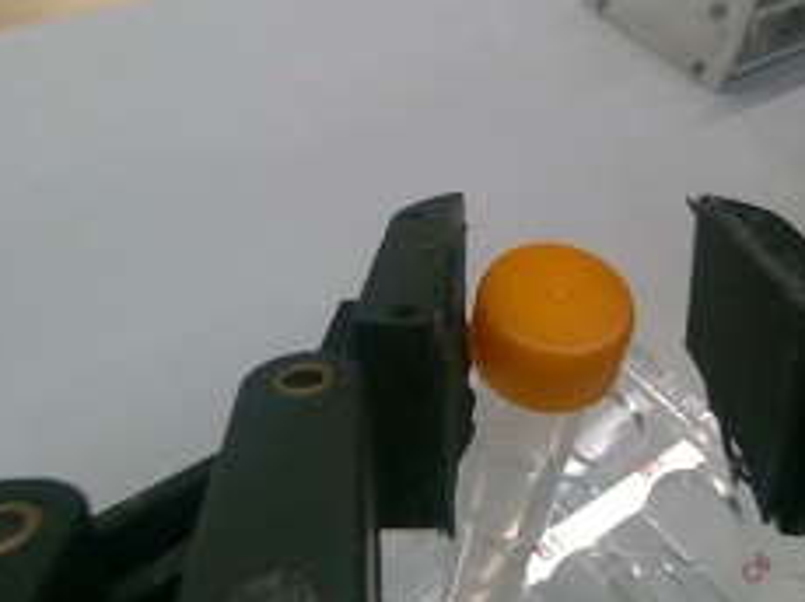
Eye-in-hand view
Query: how wide the orange cap is? In millimeters, please. Digits only.
Result: 20
